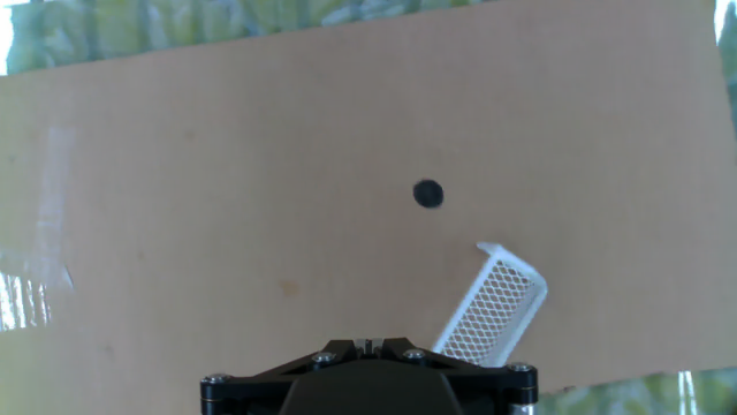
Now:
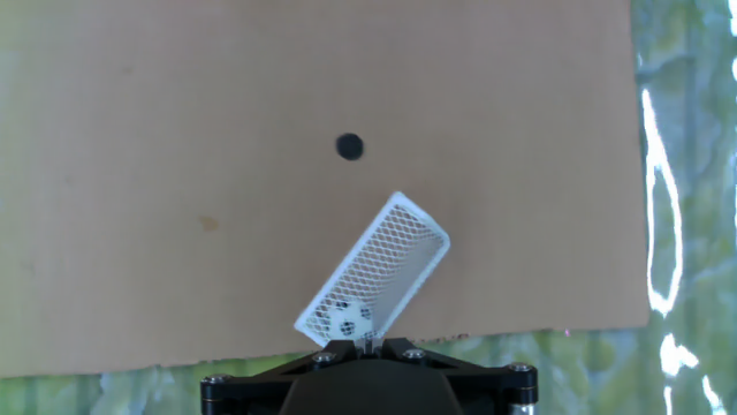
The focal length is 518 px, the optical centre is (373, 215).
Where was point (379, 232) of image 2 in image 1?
[483, 292]
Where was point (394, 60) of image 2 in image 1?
[468, 99]
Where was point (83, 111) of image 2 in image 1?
[149, 181]
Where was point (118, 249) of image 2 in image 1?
[196, 323]
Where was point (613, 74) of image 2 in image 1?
[704, 93]
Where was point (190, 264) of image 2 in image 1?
[272, 333]
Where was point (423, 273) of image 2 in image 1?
[520, 324]
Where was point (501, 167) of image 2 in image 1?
[594, 203]
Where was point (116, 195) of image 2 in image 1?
[191, 266]
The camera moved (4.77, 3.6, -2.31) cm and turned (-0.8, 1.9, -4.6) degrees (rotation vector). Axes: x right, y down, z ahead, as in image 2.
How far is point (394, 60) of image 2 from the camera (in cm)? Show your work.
In image 1: (468, 99)
Lens distortion: small
Corrected for the turn = (468, 99) rotated by (0.8, -1.9, 4.6) degrees = (460, 99)
Disparity in x = 460 - 394 = 66 px
Pixels from centre = 460 - 373 = 87 px
Depth = (focal length * move right - pixels from centre * move ahead) / disparity = (518 * 4.77 - 87 * (-2.31)) / 66 = (2470.86 - (-200.97)) / 66 = 2671.83 / 66 = 40.5 cm
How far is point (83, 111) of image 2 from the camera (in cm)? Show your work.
In image 1: (149, 181)
Lens distortion: small
Corrected for the turn = (149, 181) rotated by (0.8, -1.9, 4.6) degrees = (132, 154)
Disparity in x = 132 - 83 = 49 px
Pixels from centre = 132 - 373 = -241 px
Depth = (focal length * move right - pixels from centre * move ahead) / disparity = (518 * 4.77 - (-241) * (-2.31)) / 49 = (2470.86 - 556.71) / 49 = 1914.15 / 49 = 39.1 cm
